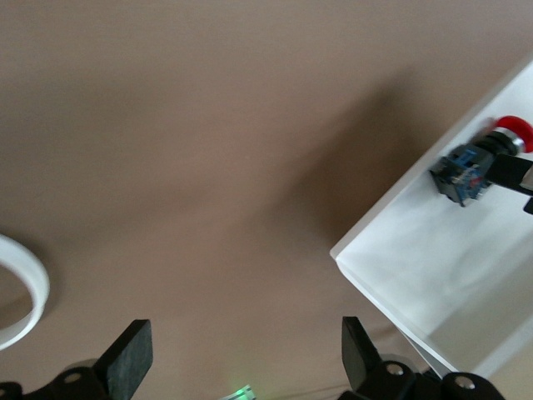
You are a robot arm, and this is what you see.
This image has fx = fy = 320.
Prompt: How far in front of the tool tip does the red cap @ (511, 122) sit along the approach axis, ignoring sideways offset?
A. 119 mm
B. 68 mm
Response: A

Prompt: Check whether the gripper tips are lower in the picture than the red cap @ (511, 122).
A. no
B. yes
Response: B

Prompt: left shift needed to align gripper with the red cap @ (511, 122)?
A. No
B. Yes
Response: A

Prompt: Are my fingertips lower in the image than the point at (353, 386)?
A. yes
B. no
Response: B

